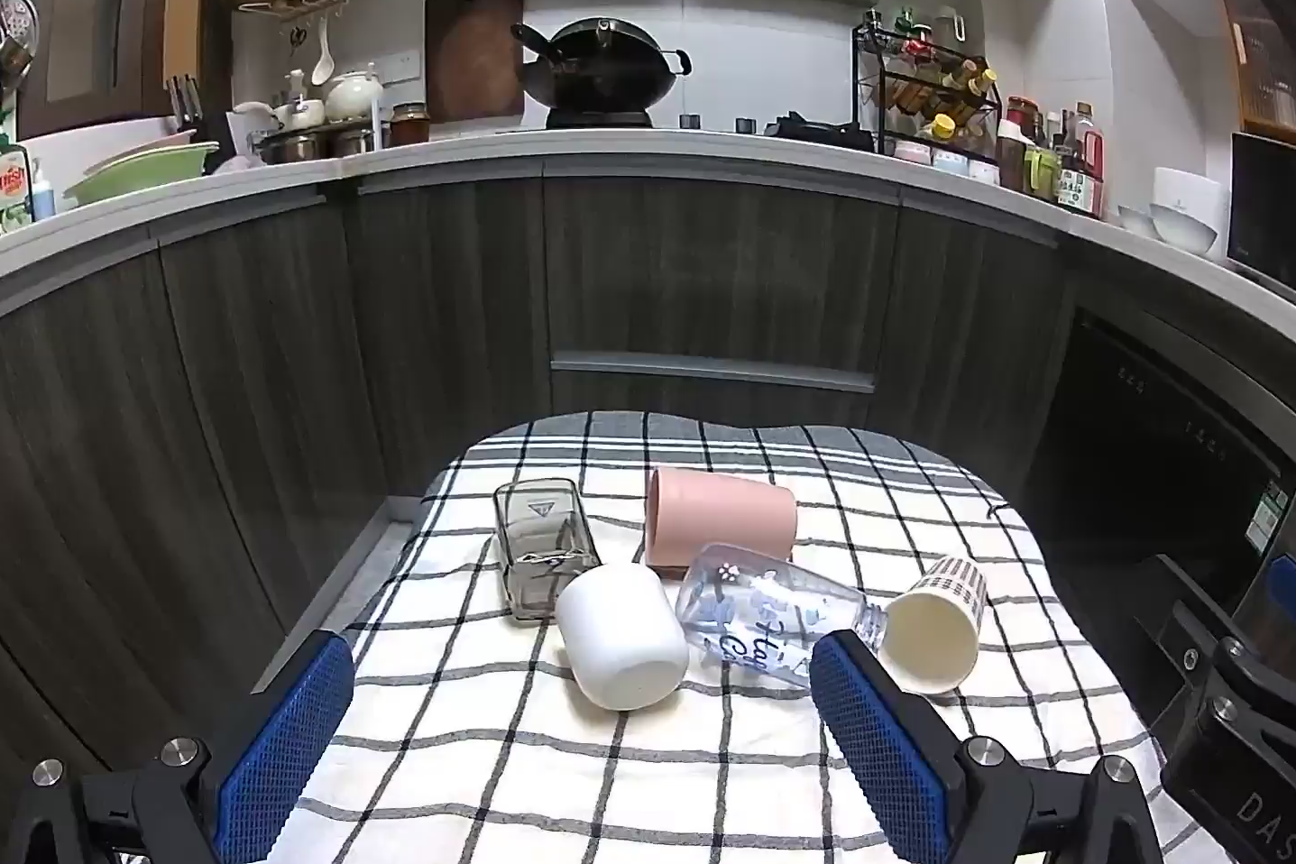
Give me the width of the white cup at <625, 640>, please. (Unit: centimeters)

6.2 centimeters

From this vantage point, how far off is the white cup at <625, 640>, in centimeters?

27.8 centimeters

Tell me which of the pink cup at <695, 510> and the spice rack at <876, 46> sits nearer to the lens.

the pink cup

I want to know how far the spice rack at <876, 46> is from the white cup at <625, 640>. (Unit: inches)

53.7 inches

